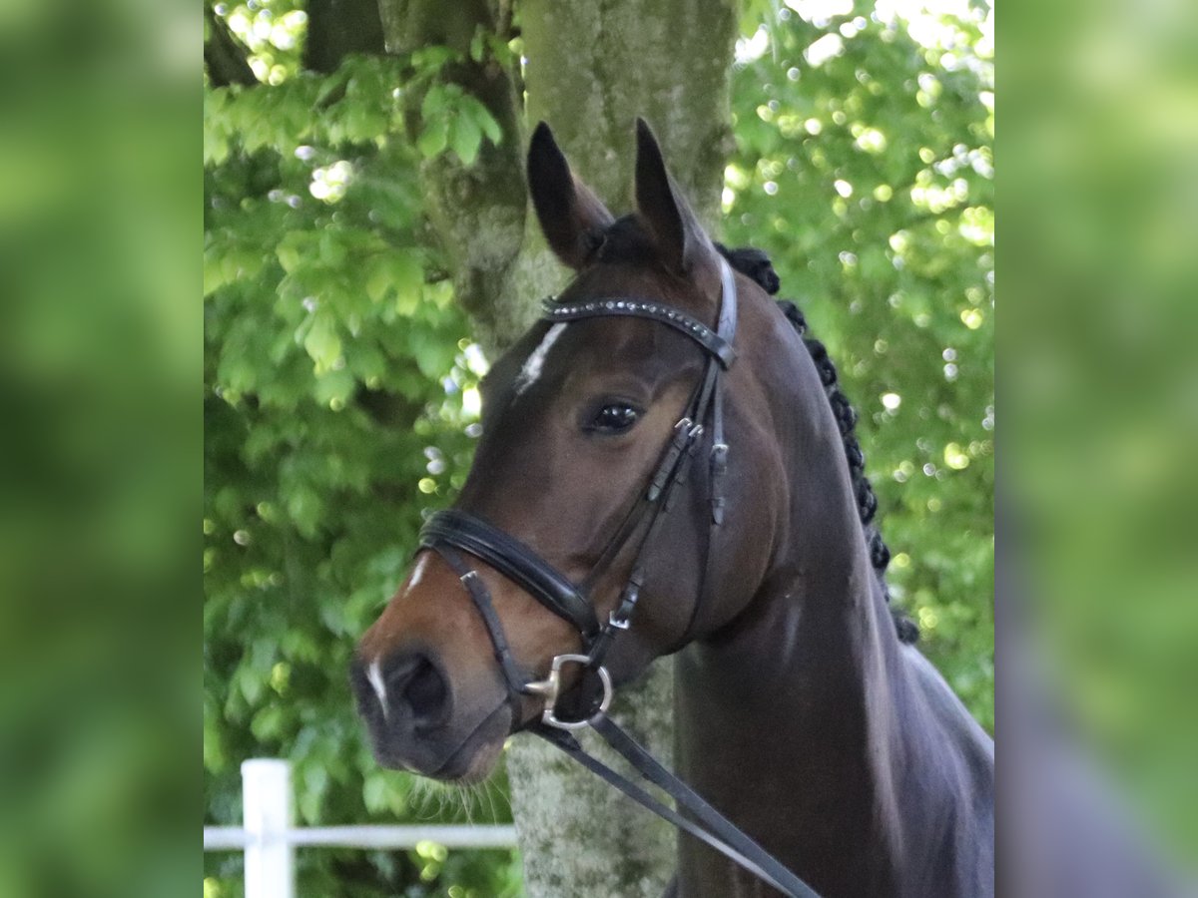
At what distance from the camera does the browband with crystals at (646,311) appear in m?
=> 1.87 m.
